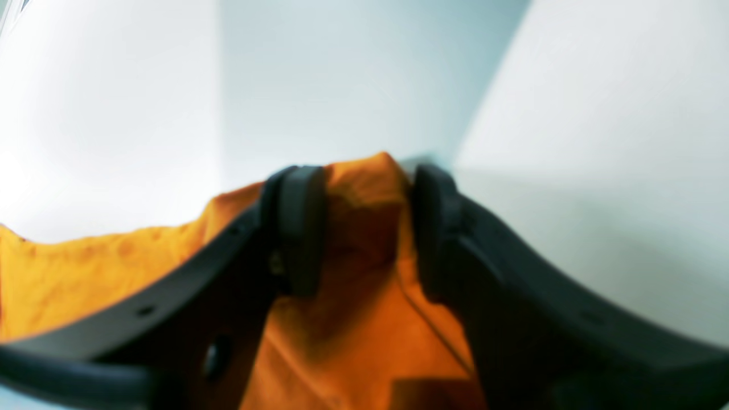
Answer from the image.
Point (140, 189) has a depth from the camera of 0.210 m.
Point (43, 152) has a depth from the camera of 0.283 m.
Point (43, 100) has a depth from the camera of 0.292 m.
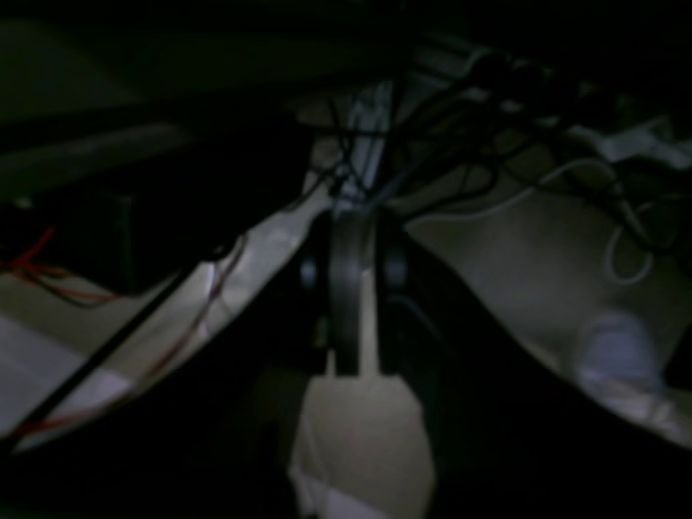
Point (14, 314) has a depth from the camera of 0.410 m.
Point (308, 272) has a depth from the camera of 0.090 m.
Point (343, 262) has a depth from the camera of 0.094 m.
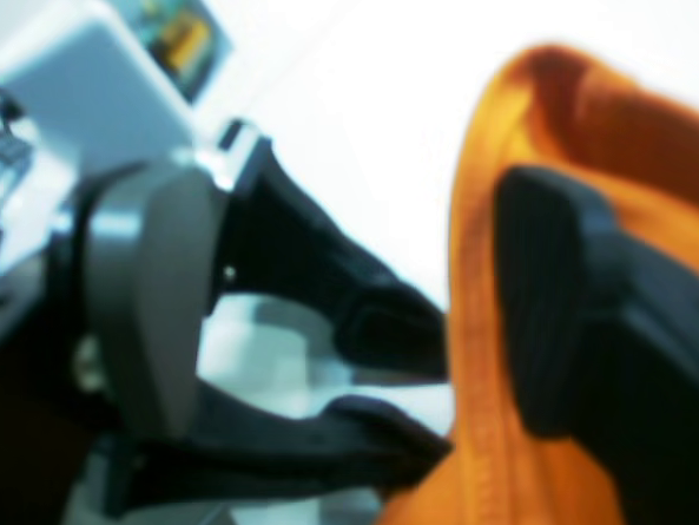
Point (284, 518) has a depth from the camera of 0.218 m.
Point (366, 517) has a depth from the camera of 0.207 m.
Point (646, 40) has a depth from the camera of 0.215 m.
